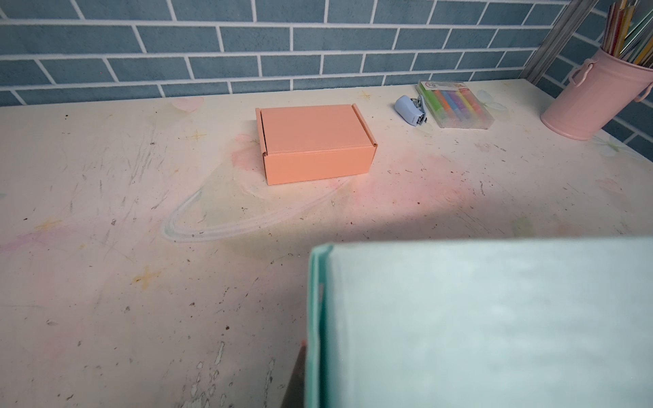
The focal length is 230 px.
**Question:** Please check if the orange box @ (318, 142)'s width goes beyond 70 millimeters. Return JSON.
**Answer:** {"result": true}

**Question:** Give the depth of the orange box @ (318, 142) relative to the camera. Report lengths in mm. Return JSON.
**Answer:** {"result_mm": 302}

